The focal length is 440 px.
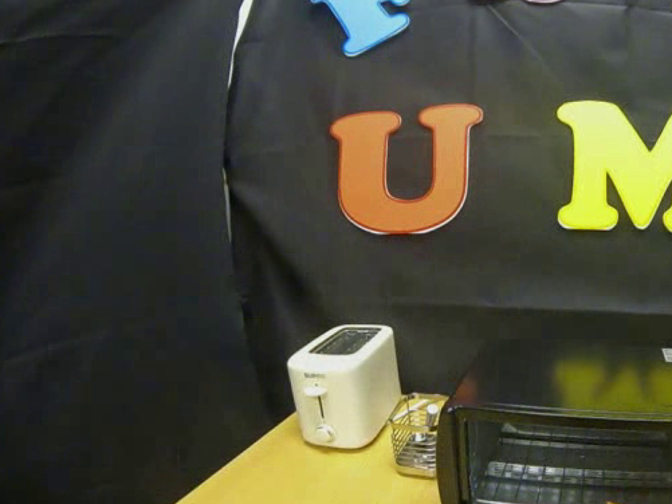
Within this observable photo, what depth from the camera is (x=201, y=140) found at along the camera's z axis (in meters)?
0.846

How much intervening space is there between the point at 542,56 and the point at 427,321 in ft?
2.007

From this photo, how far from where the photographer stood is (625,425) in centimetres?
25.2

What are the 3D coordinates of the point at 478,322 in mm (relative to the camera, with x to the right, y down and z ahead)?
(252, 141, 722)

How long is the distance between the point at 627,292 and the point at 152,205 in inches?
34.61

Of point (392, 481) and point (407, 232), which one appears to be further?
point (407, 232)

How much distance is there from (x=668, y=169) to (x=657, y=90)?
18.0 centimetres

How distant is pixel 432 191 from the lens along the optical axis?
0.766 m

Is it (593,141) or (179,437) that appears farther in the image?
(179,437)

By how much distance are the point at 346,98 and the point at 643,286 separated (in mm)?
700

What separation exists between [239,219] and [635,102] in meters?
0.816

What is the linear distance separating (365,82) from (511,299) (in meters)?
0.571

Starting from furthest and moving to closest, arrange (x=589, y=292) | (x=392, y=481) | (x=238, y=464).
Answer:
(x=589, y=292) > (x=238, y=464) > (x=392, y=481)

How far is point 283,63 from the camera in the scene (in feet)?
2.949

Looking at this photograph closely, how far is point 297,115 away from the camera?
0.883m

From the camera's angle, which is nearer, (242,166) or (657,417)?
(657,417)

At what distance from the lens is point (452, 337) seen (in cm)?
74.4

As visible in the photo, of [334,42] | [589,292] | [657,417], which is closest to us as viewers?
[657,417]

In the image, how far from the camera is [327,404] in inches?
21.54

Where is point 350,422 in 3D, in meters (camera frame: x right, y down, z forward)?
(0.009, 0.260, 0.545)

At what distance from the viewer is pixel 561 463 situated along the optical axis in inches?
14.85

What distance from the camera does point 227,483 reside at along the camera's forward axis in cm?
50.3

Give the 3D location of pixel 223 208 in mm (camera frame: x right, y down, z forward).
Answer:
(-243, -110, 888)
